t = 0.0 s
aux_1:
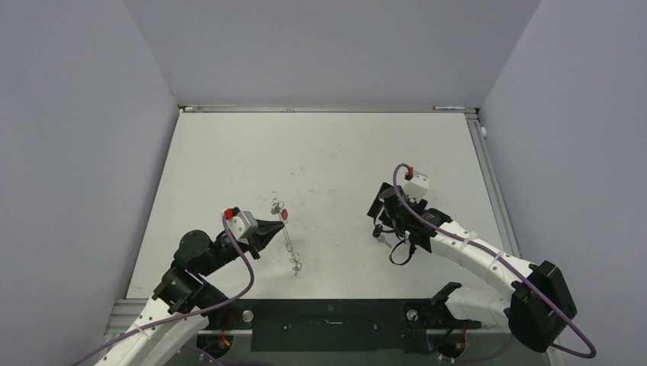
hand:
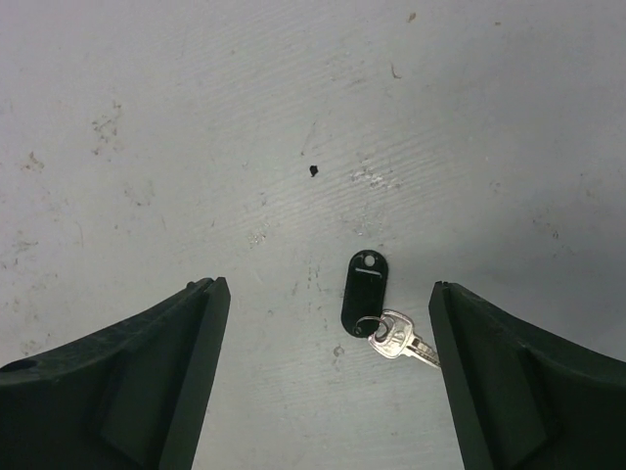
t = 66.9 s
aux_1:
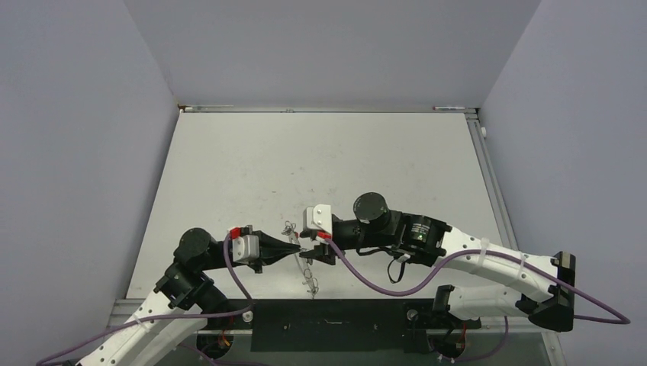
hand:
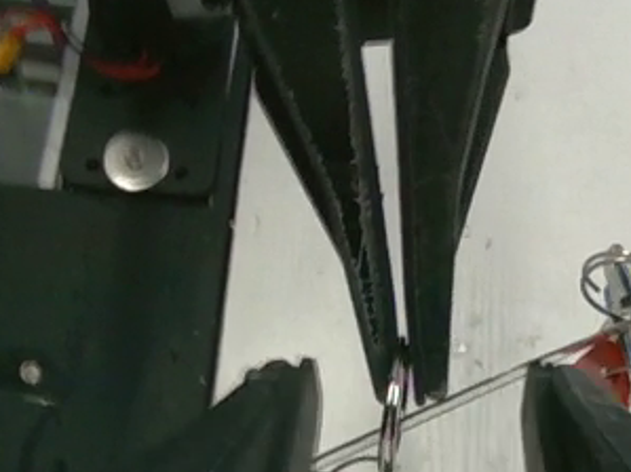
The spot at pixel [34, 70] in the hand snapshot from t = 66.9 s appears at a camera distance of 0.466 m.
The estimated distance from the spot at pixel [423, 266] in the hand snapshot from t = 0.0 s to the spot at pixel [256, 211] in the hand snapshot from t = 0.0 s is 0.101 m.
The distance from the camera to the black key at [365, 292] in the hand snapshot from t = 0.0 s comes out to 0.232 m.
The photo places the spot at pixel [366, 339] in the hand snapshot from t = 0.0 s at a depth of 0.237 m.
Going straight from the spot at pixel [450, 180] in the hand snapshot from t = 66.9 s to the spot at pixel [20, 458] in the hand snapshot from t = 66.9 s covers 0.306 m.
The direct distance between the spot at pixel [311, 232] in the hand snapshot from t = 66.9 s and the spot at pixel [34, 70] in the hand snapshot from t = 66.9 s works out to 0.156 m.
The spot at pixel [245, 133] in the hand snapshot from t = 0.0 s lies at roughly 0.252 m from the camera.
